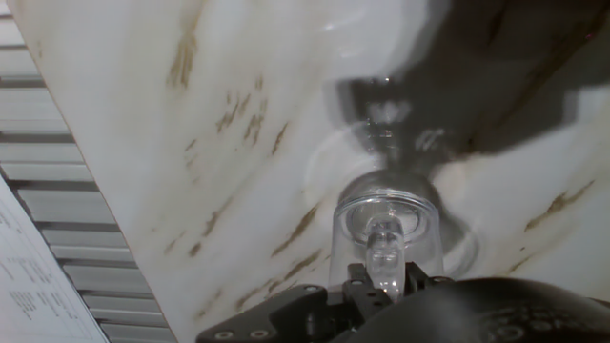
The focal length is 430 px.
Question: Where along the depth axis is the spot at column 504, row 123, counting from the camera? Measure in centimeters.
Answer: 26.6

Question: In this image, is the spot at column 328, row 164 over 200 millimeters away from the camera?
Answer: yes

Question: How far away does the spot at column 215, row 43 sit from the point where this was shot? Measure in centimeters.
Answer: 25.7

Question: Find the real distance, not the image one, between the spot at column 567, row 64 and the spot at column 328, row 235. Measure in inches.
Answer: 7.7

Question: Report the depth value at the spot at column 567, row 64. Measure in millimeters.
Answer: 241

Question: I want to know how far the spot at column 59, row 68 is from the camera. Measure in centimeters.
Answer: 27.9

